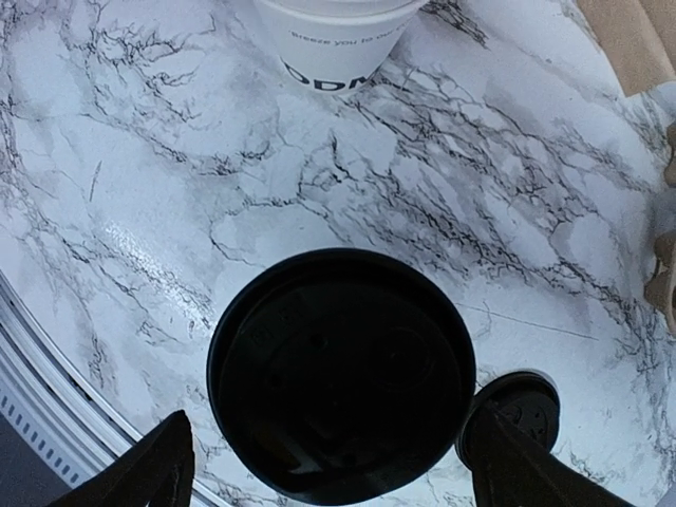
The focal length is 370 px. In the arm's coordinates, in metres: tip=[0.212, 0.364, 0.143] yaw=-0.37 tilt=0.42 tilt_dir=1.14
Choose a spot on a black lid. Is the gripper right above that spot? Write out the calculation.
Black lid: at (341, 372)
Going straight down, the gripper lands at: (332, 426)
Error right in the image ≈ 0.002 m
Error up in the image ≈ 0.018 m
Image right, in the arm's axes = (cos(yaw), sin(yaw)) = (cos(-0.37), sin(-0.37)) = (0.932, -0.362)
Image up, in the arm's axes = (-sin(yaw), cos(yaw)) = (0.362, 0.932)
Move = error right × image right + error up × image up = 0.002 × (0.932, -0.362) + 0.018 × (0.362, 0.932) = (0.008, 0.016) m
New position = tip + move = (0.212, 0.364) + (0.008, 0.016) = (0.220, 0.380) m
Length of the move = √(0.008² + 0.016²) = 0.018 m
Lined up (within 0.02 m)? 0.018 < 0.02, so yes
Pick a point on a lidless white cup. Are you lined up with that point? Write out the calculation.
Lidless white cup: at (332, 53)
Going straight down, the gripper lands at: (332, 426)
Error right in the image ≈ 0.003 m
Error up in the image ≈ 0.136 m
Image right, in the arm's axes = (cos(yaw), sin(yaw)) = (cos(-0.37), sin(-0.37)) = (0.932, -0.362)
Image up, in the arm's axes = (-sin(yaw), cos(yaw)) = (0.362, 0.932)
Move = error right × image right + error up × image up = 0.003 × (0.932, -0.362) + 0.136 × (0.362, 0.932) = (0.052, 0.126) m
New position = tip + move = (0.212, 0.364) + (0.052, 0.126) = (0.264, 0.490) m
Length of the move = √(0.052² + 0.126²) = 0.136 m
Lined up (within 0.02 m)? 0.136 ≥ 0.02, so no
